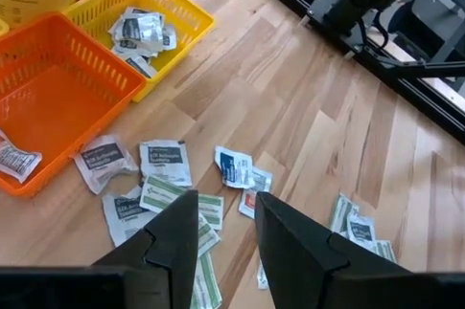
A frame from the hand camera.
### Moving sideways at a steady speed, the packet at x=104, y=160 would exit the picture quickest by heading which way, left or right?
left

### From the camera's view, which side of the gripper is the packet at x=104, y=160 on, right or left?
left

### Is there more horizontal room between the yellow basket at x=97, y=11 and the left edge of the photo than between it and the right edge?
no

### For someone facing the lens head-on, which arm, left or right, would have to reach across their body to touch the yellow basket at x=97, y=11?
left

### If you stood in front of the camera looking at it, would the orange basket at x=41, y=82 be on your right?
yes

